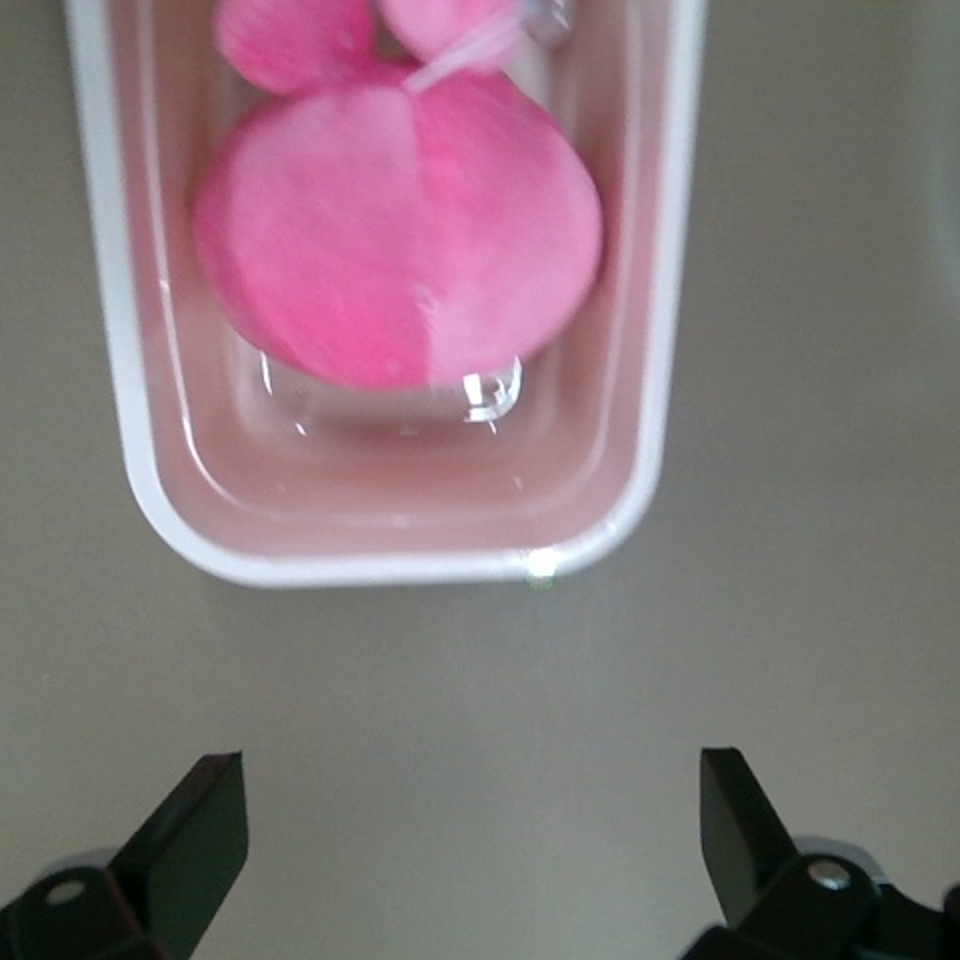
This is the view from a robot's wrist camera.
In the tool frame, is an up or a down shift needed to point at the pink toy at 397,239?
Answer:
Up
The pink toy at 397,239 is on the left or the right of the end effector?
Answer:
Left
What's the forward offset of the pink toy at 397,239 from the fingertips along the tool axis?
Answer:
19.2cm
